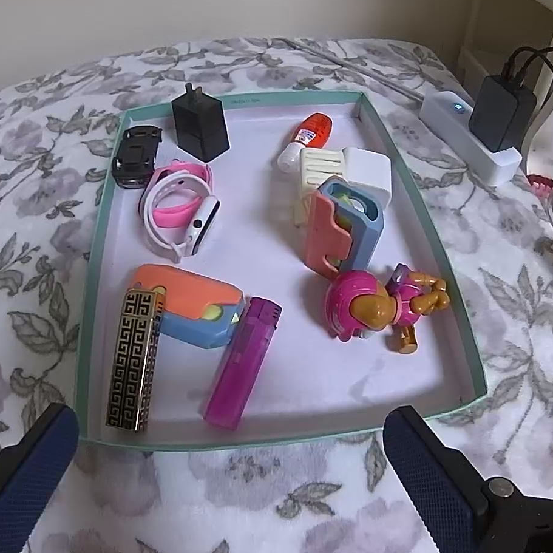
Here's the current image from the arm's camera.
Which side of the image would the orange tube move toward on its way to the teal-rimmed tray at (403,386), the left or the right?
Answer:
Right
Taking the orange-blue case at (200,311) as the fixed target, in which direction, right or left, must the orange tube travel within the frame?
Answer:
Left
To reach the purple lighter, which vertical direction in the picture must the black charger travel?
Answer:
Down
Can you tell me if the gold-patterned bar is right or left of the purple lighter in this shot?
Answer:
Left
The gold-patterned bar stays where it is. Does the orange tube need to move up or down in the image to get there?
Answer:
Down
